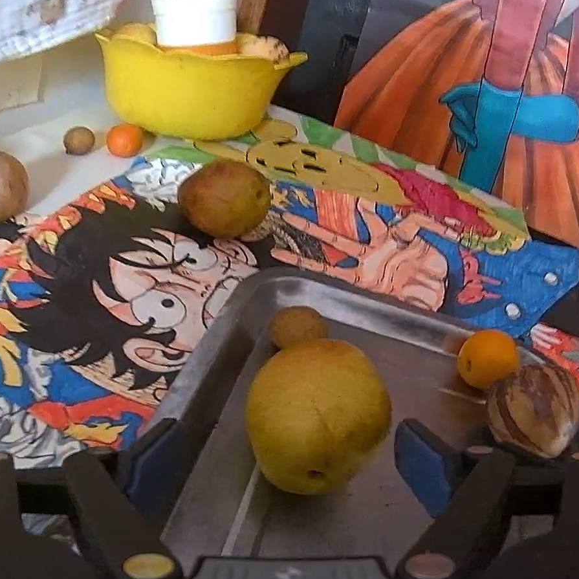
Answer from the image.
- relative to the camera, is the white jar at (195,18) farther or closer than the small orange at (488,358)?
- farther
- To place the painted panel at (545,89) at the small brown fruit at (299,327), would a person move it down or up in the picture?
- down
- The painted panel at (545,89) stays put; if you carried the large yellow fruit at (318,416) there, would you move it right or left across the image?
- right
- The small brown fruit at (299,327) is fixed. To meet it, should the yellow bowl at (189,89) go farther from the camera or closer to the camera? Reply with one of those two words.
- closer
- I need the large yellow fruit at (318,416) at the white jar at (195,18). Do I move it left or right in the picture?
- left
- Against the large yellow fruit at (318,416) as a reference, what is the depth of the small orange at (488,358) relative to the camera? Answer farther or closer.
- farther
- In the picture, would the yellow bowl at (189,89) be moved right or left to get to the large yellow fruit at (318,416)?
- right
